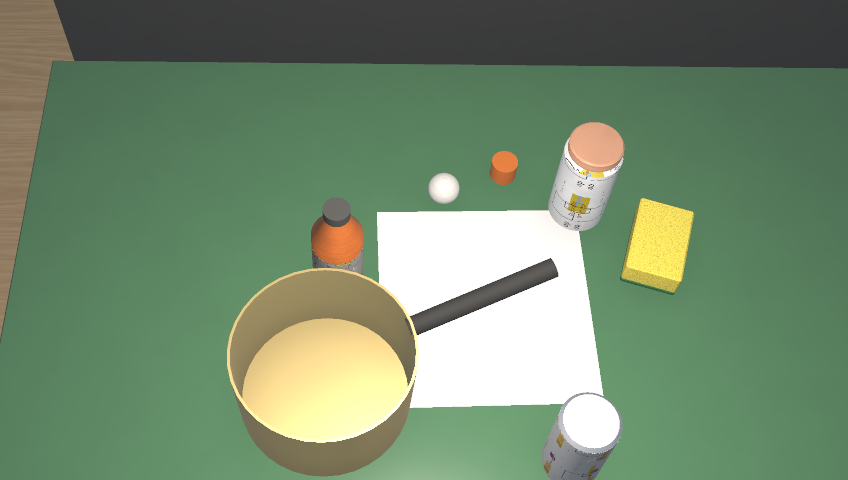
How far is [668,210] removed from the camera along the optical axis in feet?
4.271

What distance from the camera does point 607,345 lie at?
4.075ft

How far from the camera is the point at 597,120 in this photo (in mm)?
1416

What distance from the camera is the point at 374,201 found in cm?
132.8

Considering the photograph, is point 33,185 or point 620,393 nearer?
point 620,393

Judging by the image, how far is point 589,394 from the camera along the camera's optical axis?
1.076 m

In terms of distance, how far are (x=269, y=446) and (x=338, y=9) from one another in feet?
2.214

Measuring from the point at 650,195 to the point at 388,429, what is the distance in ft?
1.625

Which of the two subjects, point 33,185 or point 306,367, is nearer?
point 306,367

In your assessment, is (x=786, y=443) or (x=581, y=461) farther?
(x=786, y=443)

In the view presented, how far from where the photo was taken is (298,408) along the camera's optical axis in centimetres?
117.4

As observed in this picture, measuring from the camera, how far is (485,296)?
1.120 m

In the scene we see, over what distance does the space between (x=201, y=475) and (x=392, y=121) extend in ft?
1.737

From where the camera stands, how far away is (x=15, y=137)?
2204 millimetres

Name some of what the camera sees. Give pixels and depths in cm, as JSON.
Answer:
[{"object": "jar", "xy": [586, 176], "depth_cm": 121.5}, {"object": "ball", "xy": [443, 188], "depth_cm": 130.0}]

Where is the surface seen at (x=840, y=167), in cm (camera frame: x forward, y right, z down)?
(139.9, 55.9, -9.7)

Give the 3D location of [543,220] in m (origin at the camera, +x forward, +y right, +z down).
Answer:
(1.328, 0.152, -0.025)

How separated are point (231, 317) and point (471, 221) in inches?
12.68
